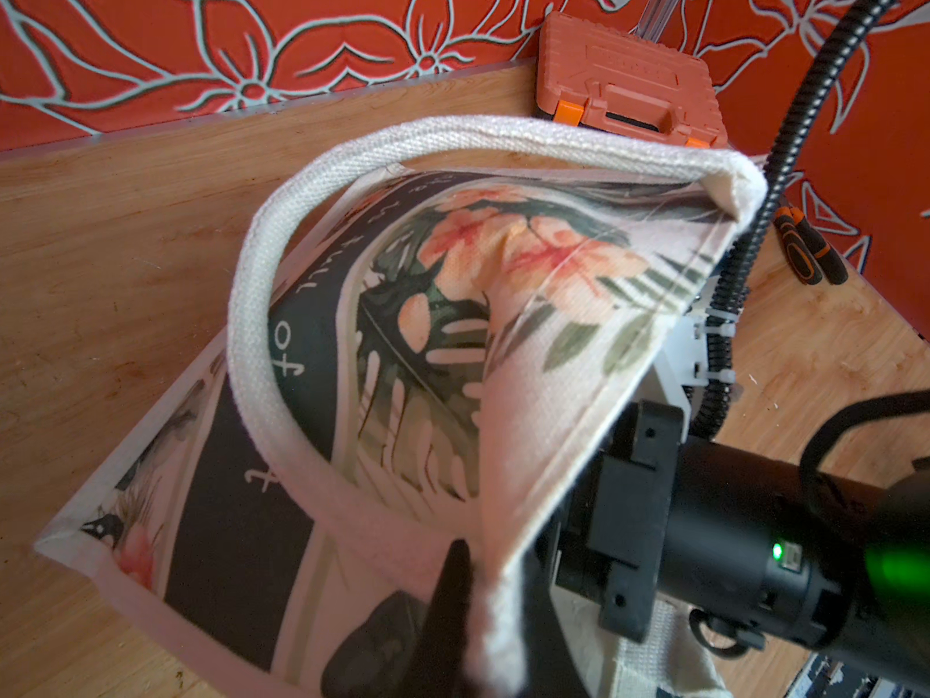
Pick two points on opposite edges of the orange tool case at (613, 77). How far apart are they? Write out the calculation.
True span ≈ 26.6 cm
Edges: (538, 63), (716, 98)
Span in pixels = √((716 − 538)² + (98 − 63)²) = 181 px
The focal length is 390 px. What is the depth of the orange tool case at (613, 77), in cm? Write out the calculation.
Depth = focal length × true span ÷ span in pixels = 390 × 26.6 ÷ 181 = 57.3 cm
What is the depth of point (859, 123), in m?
0.56
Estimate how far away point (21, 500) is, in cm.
25.9
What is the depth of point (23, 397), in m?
0.28
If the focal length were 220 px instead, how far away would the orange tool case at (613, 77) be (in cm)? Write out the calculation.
Depth = focal length × true span ÷ span in pixels = 220 × 26.6 ÷ 181 = 32.3 cm
